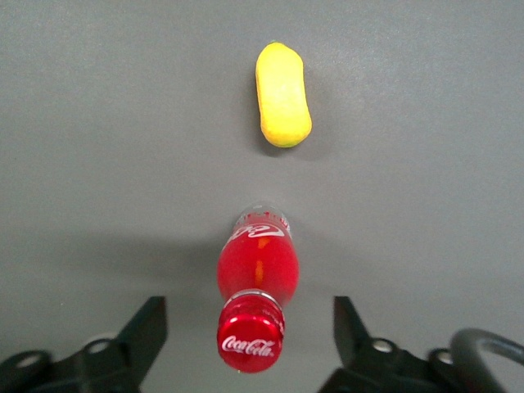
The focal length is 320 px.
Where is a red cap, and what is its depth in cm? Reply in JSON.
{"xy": [250, 336], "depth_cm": 11.7}
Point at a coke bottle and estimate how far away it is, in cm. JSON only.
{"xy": [257, 276], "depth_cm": 15.8}
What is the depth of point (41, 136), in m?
0.290
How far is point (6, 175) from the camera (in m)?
0.294
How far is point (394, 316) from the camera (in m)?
0.320
